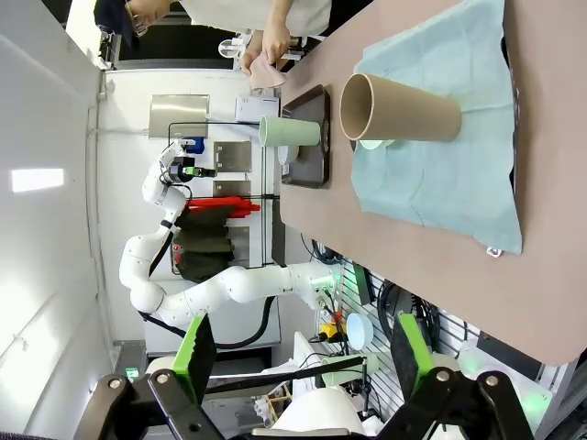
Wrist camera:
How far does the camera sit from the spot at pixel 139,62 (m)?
3.6 meters from the camera.
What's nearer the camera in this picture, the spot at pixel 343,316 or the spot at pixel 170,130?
Should be the spot at pixel 343,316.
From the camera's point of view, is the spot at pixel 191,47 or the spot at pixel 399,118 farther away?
The farther one is the spot at pixel 191,47.
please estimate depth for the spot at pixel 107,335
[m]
Its depth is about 4.1 meters.
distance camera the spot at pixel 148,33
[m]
Roughly 3.6 meters.
